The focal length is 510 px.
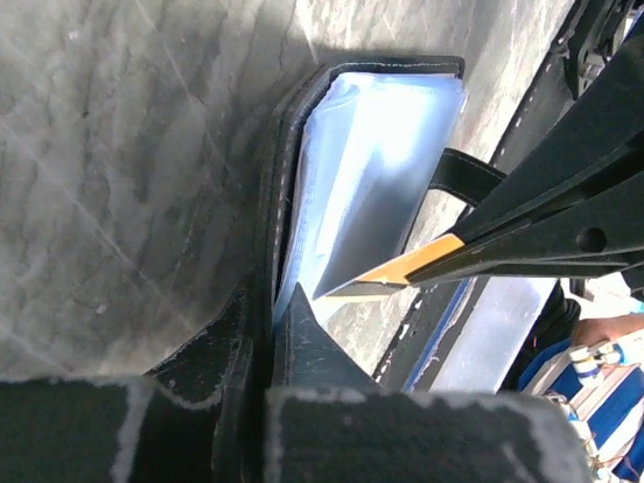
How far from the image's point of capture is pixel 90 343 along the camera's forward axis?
123mm

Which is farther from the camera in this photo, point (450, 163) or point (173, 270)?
point (450, 163)

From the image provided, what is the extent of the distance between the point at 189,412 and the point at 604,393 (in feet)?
3.912

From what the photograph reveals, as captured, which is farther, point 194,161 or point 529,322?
point 529,322

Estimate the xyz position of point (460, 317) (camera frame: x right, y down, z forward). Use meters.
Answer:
(0.102, 0.056, 0.380)

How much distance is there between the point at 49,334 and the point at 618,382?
1186 millimetres

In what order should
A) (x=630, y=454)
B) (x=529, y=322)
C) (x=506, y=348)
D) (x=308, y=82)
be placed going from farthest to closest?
(x=630, y=454), (x=529, y=322), (x=506, y=348), (x=308, y=82)

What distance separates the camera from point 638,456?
1.018 meters

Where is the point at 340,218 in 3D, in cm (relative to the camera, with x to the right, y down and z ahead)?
(0.6, -0.8, 17.3)

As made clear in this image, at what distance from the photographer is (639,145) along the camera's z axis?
0.450 feet

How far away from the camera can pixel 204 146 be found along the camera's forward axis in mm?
125

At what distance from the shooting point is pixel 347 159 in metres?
0.162

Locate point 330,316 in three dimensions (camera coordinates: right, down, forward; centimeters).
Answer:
(0.3, 3.3, 22.1)

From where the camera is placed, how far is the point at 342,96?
15.0 cm

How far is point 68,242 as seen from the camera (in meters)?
0.106

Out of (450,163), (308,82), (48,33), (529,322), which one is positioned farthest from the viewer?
(529,322)

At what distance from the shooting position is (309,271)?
0.164 m

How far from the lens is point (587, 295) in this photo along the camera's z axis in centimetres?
101.4

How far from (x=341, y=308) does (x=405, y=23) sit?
121mm

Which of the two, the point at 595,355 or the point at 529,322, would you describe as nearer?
the point at 529,322

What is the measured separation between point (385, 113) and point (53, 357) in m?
0.123

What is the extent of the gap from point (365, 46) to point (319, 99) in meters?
0.031

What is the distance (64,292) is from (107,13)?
6.1cm
